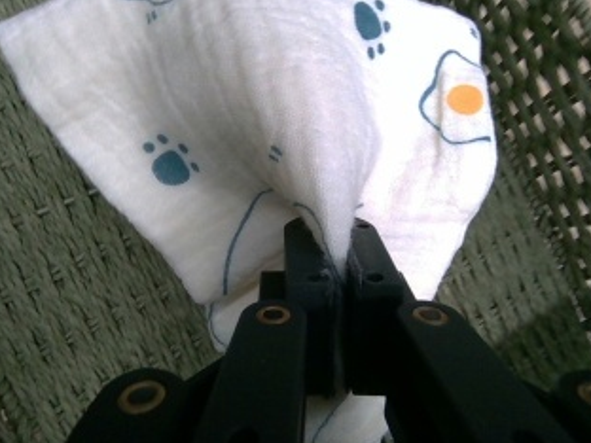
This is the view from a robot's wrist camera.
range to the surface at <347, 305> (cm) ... 8.7
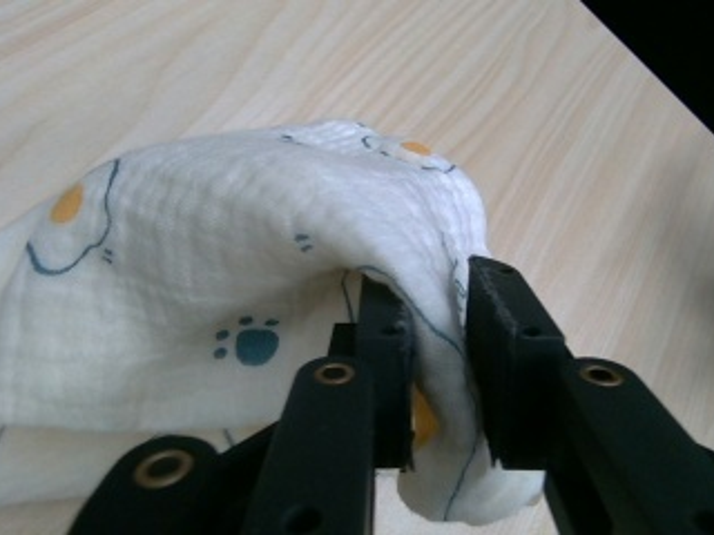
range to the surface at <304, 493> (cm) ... 5.0
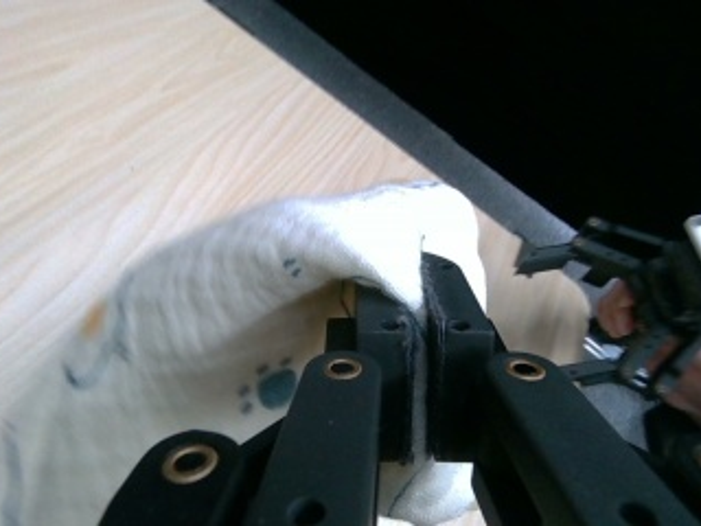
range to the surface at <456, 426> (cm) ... 8.2
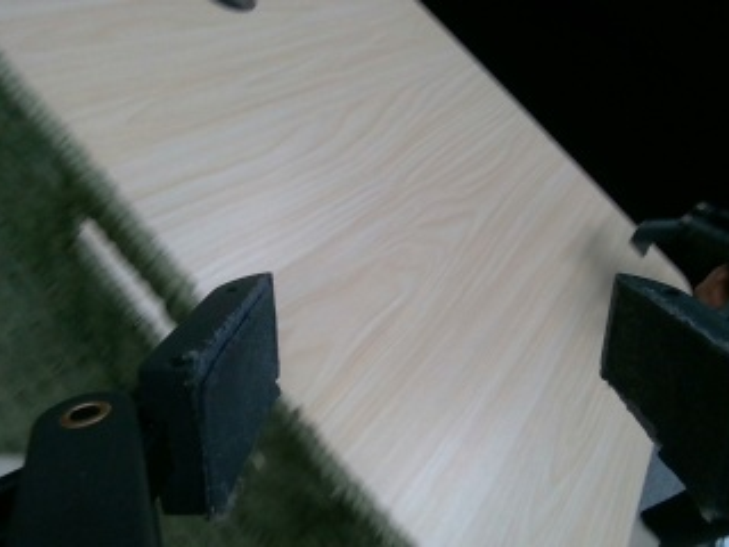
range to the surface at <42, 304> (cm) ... 23.5
